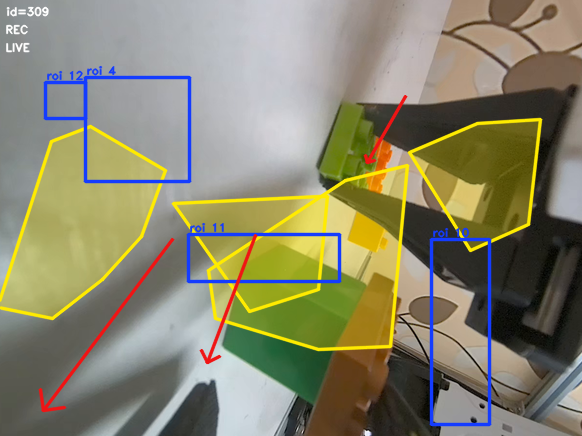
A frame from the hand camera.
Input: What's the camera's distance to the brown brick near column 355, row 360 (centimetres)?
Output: 7.6 cm
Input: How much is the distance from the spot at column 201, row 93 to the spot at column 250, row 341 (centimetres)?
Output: 8.0 cm
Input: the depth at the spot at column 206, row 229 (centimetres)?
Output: 8.1 cm
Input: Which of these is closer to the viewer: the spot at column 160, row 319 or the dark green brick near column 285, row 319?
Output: the spot at column 160, row 319
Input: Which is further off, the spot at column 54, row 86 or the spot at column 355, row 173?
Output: the spot at column 355, row 173
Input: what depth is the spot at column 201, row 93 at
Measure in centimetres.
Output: 5.9 cm
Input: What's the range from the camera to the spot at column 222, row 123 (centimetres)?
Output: 6.8 cm
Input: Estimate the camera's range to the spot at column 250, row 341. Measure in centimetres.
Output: 11.1 cm
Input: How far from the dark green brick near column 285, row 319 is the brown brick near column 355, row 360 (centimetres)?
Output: 3.4 cm
